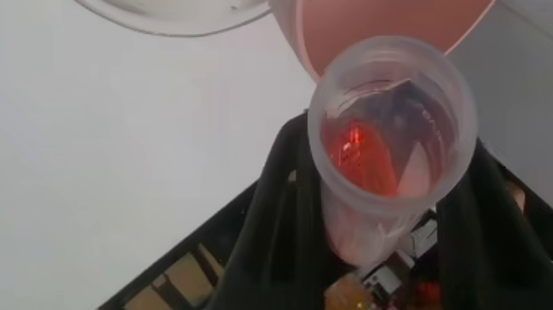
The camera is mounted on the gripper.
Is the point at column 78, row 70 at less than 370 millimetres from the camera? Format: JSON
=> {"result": true}
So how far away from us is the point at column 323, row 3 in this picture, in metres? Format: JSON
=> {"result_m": 0.259}
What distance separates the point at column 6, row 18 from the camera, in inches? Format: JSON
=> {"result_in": 7.8}
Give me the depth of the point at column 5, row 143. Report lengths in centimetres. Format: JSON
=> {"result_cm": 23.8}
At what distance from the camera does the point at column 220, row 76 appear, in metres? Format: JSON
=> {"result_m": 0.286}
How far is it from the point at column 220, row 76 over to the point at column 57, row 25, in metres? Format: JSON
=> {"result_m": 0.095}
